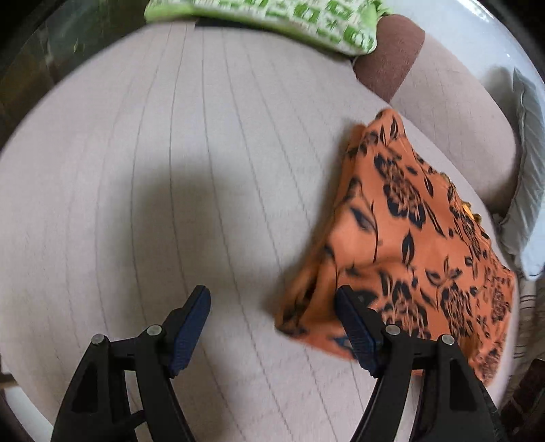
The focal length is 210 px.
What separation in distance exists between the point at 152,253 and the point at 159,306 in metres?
0.038

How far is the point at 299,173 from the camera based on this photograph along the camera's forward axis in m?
0.181

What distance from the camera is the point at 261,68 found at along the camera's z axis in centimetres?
22.8

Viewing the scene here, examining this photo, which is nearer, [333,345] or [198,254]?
[333,345]

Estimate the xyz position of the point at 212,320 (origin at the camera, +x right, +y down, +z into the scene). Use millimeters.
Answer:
(-40, 60, 127)

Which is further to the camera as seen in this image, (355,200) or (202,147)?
(202,147)

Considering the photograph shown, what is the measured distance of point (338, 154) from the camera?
20.1 centimetres

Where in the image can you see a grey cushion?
(527, 169)

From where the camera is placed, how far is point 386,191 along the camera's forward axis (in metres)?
0.164

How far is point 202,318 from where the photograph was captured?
0.093m

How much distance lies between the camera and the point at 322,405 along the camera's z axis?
0.390 feet

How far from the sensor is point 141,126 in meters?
0.163

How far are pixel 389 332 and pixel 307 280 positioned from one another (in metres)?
0.069

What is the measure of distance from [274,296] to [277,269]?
20 mm

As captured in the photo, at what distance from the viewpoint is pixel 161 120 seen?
0.556 ft

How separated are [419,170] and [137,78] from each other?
1.304ft

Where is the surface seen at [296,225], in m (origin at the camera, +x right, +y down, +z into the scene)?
(0.019, -0.005, 0.164)

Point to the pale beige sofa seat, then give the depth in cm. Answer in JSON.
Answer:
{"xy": [170, 169], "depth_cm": 15.5}

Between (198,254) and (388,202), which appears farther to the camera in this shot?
(388,202)
